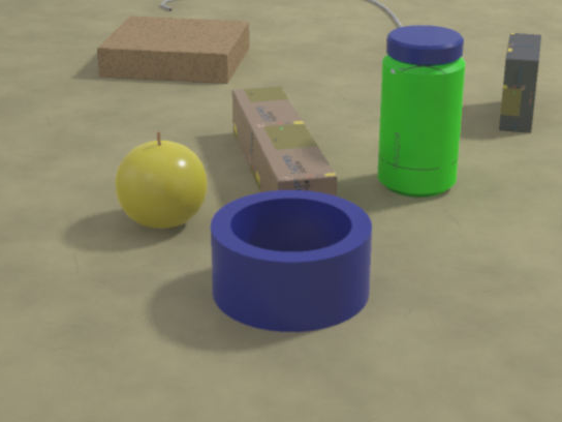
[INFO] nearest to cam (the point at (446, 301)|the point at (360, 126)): The point at (446, 301).
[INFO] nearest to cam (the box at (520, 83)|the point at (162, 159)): The point at (162, 159).
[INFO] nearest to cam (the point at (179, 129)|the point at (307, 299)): The point at (307, 299).
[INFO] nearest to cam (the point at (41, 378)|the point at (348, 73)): The point at (41, 378).
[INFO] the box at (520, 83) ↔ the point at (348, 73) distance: 8.4 in.
